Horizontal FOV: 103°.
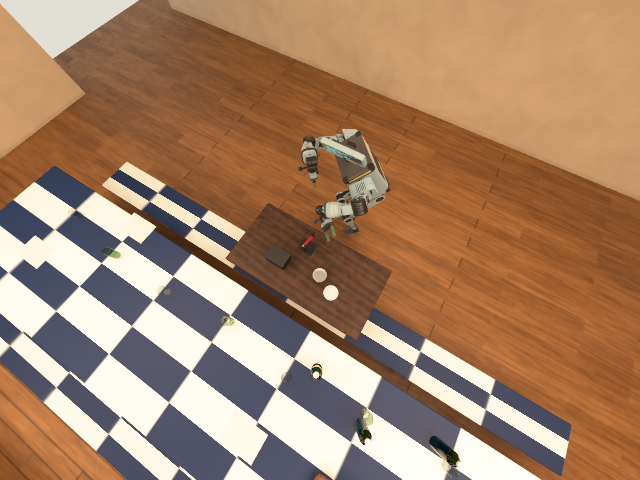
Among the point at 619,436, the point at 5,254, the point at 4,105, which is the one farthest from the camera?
the point at 4,105

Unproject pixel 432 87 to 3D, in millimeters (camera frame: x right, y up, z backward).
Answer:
(1471, 1993, -3322)

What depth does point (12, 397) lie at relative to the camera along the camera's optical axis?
236.6 centimetres

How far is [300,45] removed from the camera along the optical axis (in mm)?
3835

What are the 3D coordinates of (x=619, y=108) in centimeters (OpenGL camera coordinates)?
(299.3, 131.4, -254.0)

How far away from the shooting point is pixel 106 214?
2190mm

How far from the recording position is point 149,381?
172.4cm

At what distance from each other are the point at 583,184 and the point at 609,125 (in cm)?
77.5

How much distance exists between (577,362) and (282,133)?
4161 millimetres

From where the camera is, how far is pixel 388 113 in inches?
143.81

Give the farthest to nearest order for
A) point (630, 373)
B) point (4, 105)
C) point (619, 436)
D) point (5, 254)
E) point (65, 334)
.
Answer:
1. point (4, 105)
2. point (630, 373)
3. point (619, 436)
4. point (5, 254)
5. point (65, 334)

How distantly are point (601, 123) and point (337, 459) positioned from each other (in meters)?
4.051

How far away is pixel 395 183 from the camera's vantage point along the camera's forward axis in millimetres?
3219

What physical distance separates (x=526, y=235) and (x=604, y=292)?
3.003ft

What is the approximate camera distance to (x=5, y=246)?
208.4 centimetres

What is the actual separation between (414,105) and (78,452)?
5.329 meters

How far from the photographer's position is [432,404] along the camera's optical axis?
7.677 feet

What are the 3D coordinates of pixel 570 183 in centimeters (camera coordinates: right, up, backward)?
(316.8, 71.5, -321.4)

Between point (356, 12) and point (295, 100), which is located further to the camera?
point (295, 100)

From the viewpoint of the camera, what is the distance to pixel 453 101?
332.6cm

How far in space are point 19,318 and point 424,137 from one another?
4.461m

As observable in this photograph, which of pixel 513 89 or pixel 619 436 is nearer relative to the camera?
pixel 619 436
